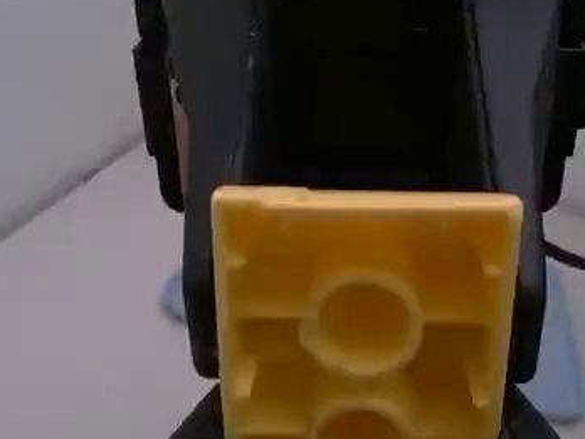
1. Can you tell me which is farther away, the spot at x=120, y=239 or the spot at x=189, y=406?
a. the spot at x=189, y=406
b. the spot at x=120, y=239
b
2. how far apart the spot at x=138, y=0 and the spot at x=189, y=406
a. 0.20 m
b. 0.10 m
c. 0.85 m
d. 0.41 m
d
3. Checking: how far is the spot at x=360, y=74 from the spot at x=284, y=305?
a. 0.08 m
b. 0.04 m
a
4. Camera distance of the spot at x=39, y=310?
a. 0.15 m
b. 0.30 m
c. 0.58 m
c
